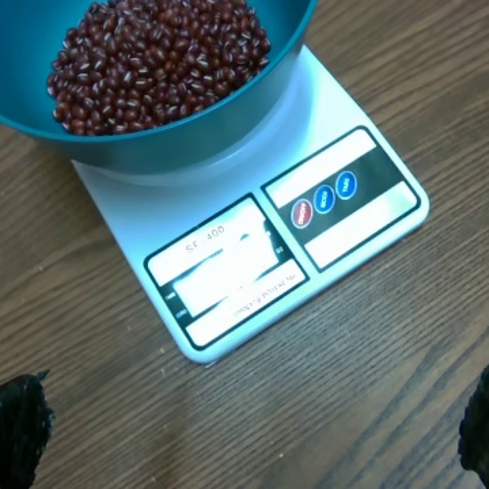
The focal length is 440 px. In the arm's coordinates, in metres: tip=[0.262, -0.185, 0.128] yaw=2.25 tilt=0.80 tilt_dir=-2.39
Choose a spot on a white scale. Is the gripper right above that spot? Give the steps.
White scale: pixel (242, 230)
Going straight down, the gripper lands at: (280, 403)
Gap right in the image: about -0.018 m
Gap up in the image: about 0.086 m
Image right, in the arm's axes = (cos(yaw), sin(yaw)) = (cos(2.25), sin(2.25)) = (-0.628, 0.778)
Image up, in the arm's axes = (-sin(yaw), cos(yaw)) = (-0.778, -0.628)
Move = gap right * image right + gap up * image up = -0.018 * (-0.628, 0.778) + 0.086 * (-0.778, -0.628) = (-0.056, -0.068) m
Goal = tip + move = (0.262, -0.185) + (-0.056, -0.068) = (0.206, -0.253) m
Distance to move = sqrt((-0.056)^2 + (-0.068)^2) = 0.088 m
Lined up (within 0.02 m)? 0.088 >= 0.02, so no
